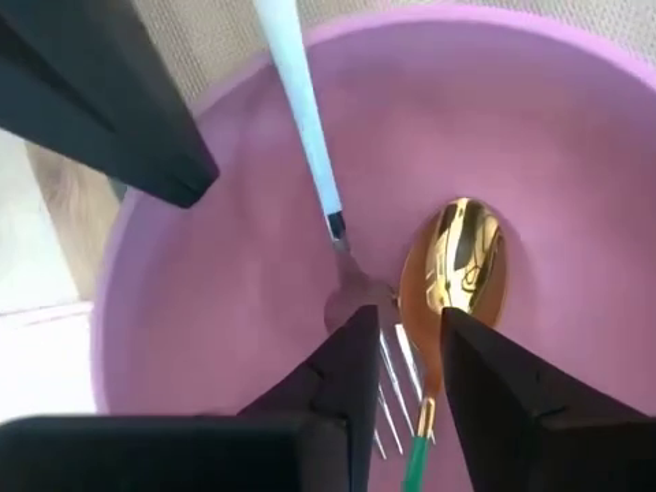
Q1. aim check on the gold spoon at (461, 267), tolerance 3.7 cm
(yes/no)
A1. Yes.

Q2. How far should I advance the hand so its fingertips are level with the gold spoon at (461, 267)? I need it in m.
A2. 0.032 m in the pointing direction.

